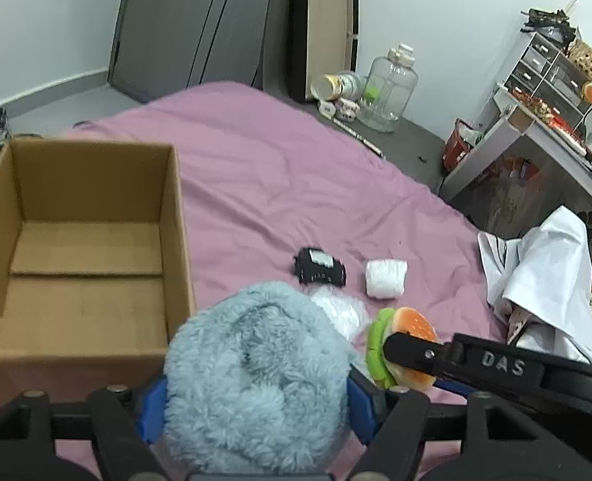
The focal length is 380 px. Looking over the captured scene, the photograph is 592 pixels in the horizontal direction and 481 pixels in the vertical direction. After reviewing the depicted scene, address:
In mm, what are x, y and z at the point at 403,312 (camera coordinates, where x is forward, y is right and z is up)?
(236, 70, -45)

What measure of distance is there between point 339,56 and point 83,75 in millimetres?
1047

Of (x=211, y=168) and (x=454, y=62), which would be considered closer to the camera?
(x=211, y=168)

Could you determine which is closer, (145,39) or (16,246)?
(16,246)

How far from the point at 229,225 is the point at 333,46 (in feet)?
2.444

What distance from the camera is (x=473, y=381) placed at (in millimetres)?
155

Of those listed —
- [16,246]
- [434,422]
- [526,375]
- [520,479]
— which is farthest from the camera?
[16,246]

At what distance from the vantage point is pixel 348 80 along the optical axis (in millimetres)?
867

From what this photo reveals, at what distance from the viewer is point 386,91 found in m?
0.838

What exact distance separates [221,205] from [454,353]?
0.975 ft

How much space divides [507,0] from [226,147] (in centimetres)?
88.6

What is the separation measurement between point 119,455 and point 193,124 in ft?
1.658

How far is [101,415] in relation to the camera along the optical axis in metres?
0.074

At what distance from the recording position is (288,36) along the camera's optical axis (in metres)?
0.747

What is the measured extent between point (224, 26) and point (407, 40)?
23.85 inches

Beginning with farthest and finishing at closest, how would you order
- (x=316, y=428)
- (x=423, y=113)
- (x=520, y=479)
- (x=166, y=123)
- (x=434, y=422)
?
(x=423, y=113) → (x=166, y=123) → (x=316, y=428) → (x=434, y=422) → (x=520, y=479)

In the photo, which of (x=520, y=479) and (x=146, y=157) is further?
(x=146, y=157)

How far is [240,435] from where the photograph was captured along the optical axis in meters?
0.102

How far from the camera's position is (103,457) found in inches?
2.30

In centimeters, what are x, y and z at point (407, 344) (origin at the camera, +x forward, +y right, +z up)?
(20.5, 6.4, -5.7)

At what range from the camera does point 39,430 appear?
6.3cm

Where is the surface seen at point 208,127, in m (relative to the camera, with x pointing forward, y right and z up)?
(0.515, -0.121, 0.163)

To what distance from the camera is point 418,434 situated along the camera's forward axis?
0.074 metres
